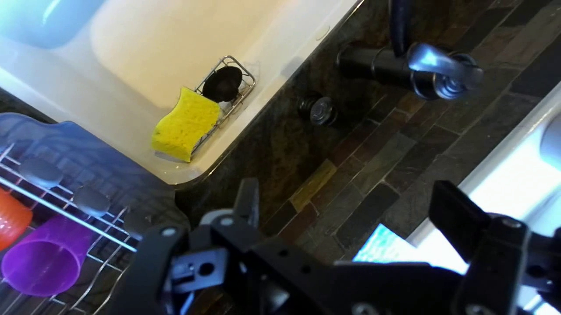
Where along the depth axis is the spot at (247,19), counting from the camera, in centimetres?
about 67 cm
Say which is more distant from the camera: the spot at (392,141) or the spot at (296,175).
the spot at (296,175)
What's the distance to the yellow sponge @ (189,124) from the camera position, in centimetres?
about 54 cm
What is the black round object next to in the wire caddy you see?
It is next to the yellow sponge.
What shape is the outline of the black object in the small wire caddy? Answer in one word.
Round
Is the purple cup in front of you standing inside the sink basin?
No, the purple cup is in the dish rack beside the sink.
